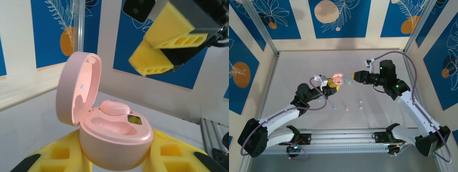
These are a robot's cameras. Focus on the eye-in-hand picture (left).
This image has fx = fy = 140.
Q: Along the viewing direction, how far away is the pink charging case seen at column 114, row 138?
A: 6.0 centimetres
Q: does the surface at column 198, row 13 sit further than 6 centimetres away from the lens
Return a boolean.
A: True
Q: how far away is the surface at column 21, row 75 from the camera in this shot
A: 58.1 centimetres
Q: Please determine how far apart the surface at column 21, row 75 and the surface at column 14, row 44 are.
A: 12.5 centimetres
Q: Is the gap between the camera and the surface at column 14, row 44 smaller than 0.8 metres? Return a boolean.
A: True
